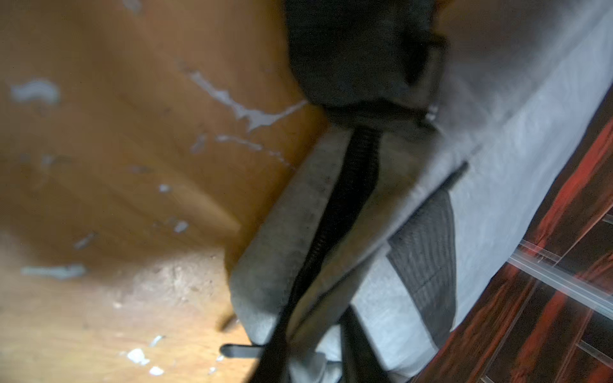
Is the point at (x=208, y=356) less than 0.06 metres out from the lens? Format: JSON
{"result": false}
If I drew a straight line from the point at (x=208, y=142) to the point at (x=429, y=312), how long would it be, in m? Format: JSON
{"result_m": 0.169}
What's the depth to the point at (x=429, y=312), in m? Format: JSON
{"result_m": 0.150}
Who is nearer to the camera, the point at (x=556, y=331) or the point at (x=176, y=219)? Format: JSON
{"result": "point at (x=176, y=219)"}
